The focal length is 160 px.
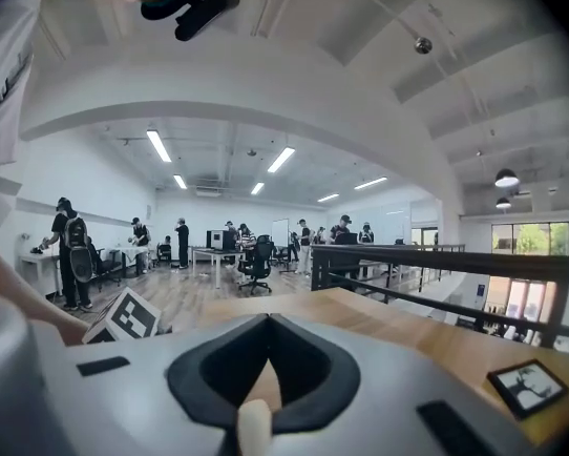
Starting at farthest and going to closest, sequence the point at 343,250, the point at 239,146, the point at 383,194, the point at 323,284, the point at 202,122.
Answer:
1. the point at 383,194
2. the point at 239,146
3. the point at 202,122
4. the point at 323,284
5. the point at 343,250

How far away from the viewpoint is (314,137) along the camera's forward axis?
1.598m

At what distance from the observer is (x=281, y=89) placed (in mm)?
1287

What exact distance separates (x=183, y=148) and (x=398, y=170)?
474.0 cm

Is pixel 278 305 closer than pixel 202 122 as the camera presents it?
Yes

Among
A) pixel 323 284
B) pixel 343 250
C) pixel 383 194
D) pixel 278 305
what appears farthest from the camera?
pixel 383 194

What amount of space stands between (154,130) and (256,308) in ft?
10.354

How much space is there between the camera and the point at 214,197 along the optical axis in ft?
17.869

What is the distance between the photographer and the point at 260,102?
1203mm

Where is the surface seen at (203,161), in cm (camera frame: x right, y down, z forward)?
(-239.4, -203.1, 417.8)

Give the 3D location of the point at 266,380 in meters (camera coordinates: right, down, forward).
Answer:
(-0.032, 0.330, 0.256)

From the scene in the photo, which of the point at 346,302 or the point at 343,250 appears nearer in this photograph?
the point at 346,302

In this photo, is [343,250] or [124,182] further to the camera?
[124,182]

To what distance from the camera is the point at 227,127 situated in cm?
304.4

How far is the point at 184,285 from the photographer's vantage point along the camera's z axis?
282.4cm

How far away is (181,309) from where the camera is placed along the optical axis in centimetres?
182.8

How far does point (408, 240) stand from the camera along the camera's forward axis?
4.463 meters

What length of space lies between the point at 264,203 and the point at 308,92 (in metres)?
4.615

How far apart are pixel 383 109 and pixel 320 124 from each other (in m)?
1.544

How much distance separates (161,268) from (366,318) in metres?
5.343

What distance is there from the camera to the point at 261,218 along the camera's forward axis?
5891 mm

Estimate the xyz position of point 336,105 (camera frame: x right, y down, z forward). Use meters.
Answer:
(0.625, -1.412, 1.558)

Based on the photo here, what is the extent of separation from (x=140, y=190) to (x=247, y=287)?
4.607 m
